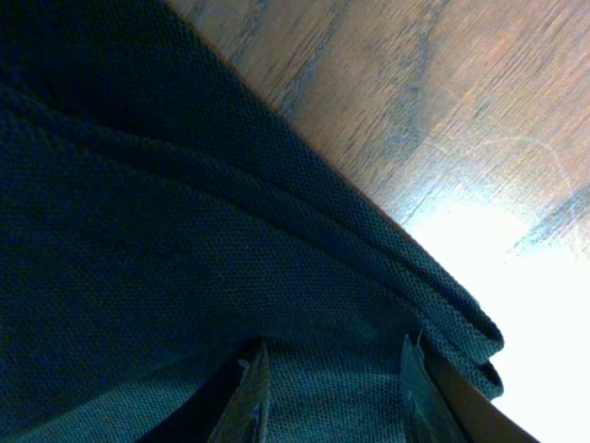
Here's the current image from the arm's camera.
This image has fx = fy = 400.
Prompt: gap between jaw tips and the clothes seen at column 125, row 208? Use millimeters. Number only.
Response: 58

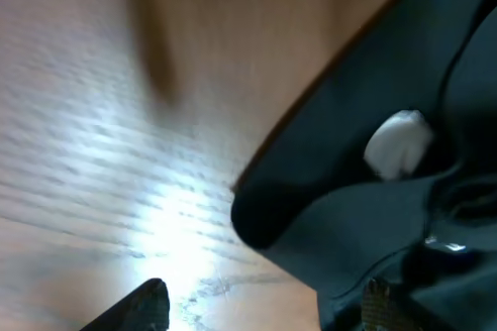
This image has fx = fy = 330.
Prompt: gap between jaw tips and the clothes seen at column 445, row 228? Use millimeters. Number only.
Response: 130

